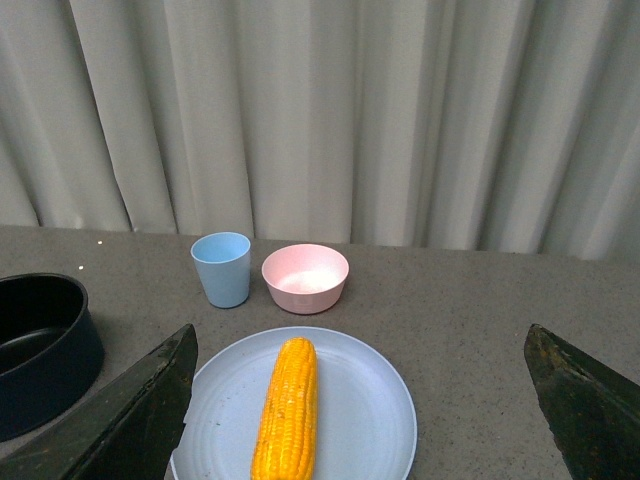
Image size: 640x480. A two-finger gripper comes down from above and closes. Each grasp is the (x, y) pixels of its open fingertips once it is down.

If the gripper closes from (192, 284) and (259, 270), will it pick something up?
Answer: Yes

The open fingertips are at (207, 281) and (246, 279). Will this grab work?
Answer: No

